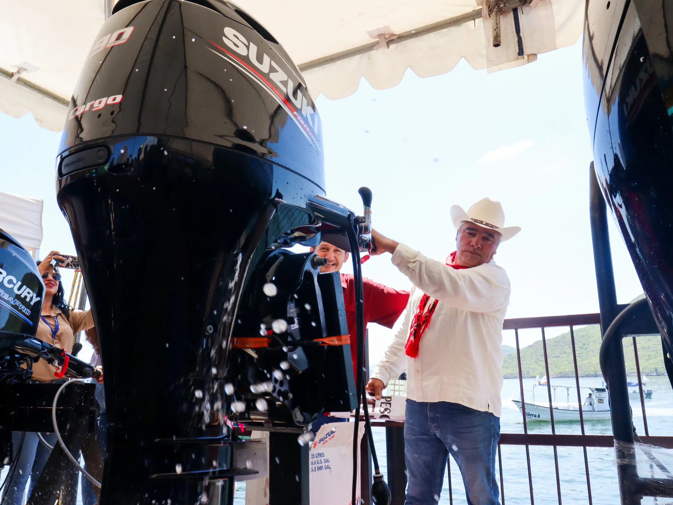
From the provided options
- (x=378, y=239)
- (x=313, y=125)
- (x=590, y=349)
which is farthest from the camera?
(x=590, y=349)

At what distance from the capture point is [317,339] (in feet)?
2.94

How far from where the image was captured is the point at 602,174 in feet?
1.80

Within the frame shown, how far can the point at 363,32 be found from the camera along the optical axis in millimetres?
2706

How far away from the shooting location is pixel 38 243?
4.11 meters

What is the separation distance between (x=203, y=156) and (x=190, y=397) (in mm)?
351

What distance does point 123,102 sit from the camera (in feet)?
2.52

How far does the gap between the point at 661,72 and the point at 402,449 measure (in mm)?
2814

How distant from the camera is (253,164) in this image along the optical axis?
2.59 feet

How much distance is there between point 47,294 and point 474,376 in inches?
101

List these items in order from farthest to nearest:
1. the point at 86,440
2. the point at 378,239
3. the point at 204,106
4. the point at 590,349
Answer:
the point at 590,349 > the point at 378,239 > the point at 86,440 > the point at 204,106

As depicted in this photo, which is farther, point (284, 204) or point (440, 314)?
point (440, 314)

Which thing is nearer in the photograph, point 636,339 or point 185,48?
point 185,48

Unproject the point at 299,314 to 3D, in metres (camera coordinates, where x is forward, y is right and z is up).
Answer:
(0.90, -0.07, -0.11)

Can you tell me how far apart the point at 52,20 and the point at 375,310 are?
7.64 feet

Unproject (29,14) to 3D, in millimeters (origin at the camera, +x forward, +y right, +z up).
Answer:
(2571, -1596, 1240)

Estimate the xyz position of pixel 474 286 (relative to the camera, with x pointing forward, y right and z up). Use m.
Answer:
(2.17, 0.60, -0.15)

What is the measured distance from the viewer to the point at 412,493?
222 centimetres

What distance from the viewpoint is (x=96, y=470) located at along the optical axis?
1.79 meters

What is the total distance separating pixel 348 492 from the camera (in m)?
2.79

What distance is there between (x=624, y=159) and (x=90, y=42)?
10.0 ft

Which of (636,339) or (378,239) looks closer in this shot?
(378,239)

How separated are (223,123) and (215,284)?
0.82 feet
